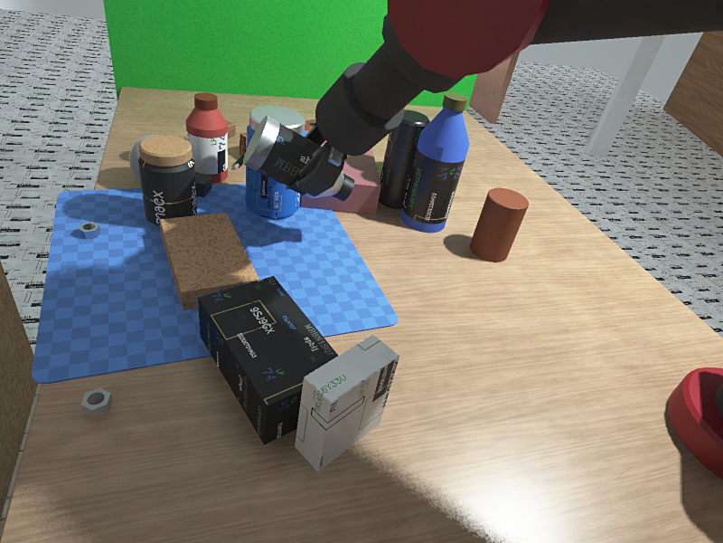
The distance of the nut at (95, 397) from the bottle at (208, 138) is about 38.9 centimetres.
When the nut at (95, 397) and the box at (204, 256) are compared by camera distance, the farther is the box.
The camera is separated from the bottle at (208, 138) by 66.7 centimetres.
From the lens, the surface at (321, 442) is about 36.2 centimetres away.
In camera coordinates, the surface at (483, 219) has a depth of 64.1 centimetres.
